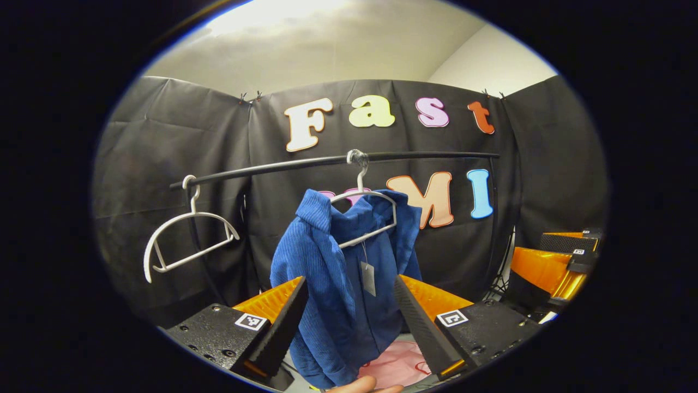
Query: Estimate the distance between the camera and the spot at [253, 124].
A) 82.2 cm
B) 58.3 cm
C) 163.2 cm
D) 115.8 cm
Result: A) 82.2 cm
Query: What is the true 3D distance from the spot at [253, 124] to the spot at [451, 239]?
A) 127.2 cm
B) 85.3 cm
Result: A) 127.2 cm
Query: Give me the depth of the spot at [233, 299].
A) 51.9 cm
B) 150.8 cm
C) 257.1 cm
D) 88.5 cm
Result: A) 51.9 cm
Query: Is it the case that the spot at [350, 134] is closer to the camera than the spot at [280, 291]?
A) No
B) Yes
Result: A) No
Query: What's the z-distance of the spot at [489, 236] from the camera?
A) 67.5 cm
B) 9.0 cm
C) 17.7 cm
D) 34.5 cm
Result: A) 67.5 cm
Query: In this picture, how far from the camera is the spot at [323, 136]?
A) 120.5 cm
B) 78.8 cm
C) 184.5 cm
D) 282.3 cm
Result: B) 78.8 cm
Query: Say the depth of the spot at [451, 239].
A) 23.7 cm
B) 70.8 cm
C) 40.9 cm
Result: B) 70.8 cm
